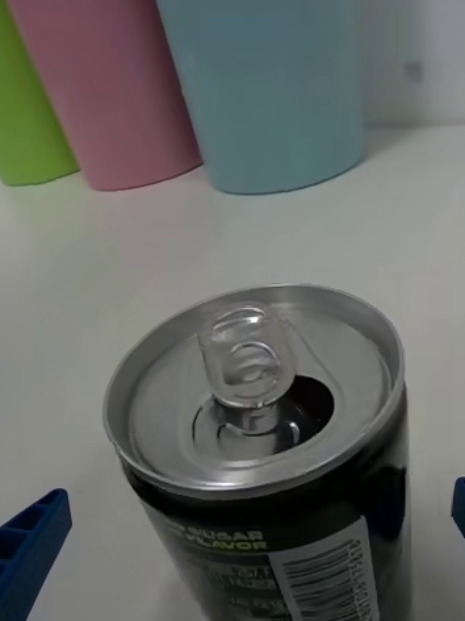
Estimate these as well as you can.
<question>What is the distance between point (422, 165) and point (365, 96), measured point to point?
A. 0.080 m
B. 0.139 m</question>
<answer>B</answer>
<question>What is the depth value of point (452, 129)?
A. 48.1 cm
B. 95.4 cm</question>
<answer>A</answer>
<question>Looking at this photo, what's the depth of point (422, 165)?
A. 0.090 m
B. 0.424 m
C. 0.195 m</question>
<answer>B</answer>
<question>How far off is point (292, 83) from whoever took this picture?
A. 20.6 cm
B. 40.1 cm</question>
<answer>B</answer>
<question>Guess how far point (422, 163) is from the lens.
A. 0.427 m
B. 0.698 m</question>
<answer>A</answer>
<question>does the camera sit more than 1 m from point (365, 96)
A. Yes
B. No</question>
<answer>B</answer>
